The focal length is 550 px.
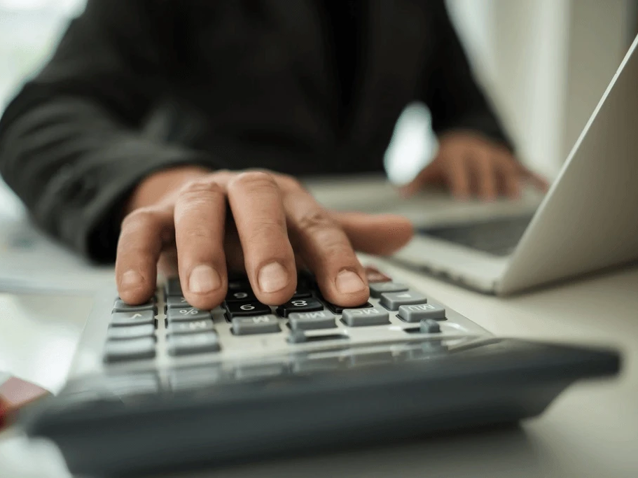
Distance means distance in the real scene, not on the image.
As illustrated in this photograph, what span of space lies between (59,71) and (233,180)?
450 millimetres

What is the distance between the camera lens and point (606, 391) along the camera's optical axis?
0.80ft

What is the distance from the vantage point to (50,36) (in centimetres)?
183

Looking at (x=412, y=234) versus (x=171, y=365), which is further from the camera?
(x=412, y=234)

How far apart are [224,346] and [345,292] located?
0.26 ft

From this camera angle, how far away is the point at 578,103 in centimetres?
150

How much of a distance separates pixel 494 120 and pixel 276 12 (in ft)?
1.43

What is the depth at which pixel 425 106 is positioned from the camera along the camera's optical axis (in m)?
1.11

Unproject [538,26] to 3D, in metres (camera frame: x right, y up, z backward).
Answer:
(0.63, 0.61, -1.60)

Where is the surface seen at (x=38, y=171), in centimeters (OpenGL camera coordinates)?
(-28, 7, -54)

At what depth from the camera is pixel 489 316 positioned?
33cm

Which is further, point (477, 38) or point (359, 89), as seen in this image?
point (477, 38)

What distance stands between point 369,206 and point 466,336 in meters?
0.48

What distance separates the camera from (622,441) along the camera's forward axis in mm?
206

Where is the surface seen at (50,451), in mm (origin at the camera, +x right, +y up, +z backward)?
(-98, -77, -199)

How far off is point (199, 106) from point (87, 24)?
20cm

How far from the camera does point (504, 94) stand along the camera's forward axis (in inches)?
68.6

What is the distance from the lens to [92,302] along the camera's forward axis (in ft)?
1.24

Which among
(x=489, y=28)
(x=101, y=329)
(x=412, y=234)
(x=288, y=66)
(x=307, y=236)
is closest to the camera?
(x=101, y=329)

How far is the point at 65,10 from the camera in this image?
1.79 m

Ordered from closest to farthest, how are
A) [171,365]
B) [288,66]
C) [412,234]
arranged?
[171,365]
[412,234]
[288,66]

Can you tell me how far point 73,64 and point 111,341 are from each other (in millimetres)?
578

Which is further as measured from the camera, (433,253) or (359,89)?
(359,89)
